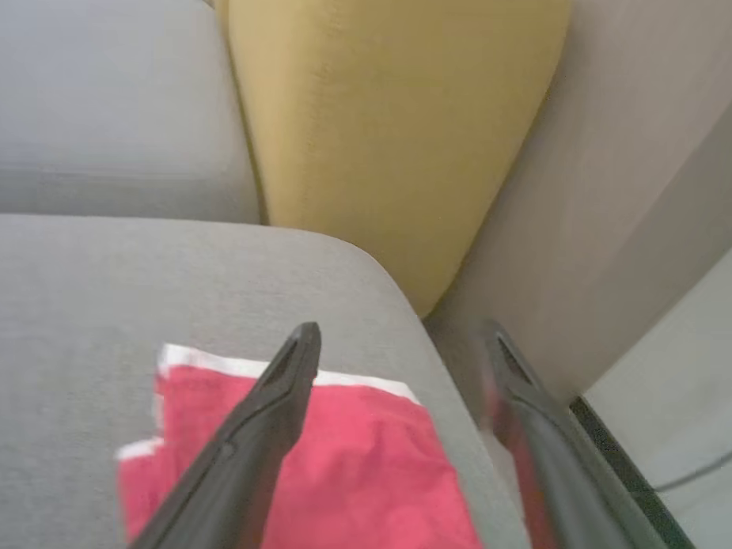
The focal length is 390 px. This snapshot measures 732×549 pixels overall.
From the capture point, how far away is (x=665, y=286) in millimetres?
485

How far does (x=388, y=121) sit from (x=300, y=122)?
0.11 m

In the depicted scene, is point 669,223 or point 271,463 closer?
point 271,463

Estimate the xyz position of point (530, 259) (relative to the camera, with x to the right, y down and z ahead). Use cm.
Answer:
(22.5, -2.1, 52.2)

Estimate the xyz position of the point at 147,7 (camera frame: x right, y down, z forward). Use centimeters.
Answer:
(-50.1, -61.5, 95.0)

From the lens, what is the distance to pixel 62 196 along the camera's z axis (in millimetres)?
425

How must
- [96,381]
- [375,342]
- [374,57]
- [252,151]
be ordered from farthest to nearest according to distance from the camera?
[252,151] > [374,57] > [375,342] > [96,381]

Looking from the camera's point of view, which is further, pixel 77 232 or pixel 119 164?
pixel 119 164

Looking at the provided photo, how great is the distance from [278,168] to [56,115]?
25.0cm

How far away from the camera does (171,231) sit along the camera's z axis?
0.35 m

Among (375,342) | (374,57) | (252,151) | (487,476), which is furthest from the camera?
(252,151)

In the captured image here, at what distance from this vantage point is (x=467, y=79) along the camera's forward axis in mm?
419

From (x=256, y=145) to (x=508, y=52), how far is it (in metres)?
0.39

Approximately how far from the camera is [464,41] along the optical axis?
39.5 cm

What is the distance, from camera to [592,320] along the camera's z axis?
484 mm

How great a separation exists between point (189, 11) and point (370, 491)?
123.5 centimetres

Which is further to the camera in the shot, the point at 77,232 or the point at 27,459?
the point at 77,232

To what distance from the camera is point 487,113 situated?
0.45 m

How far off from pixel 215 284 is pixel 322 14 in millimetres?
284

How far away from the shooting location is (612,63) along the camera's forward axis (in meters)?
0.41

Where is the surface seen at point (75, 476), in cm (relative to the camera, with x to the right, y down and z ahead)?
(-13.3, 9.3, 17.7)

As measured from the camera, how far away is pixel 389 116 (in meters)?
0.43

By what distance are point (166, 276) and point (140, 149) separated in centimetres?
25.2
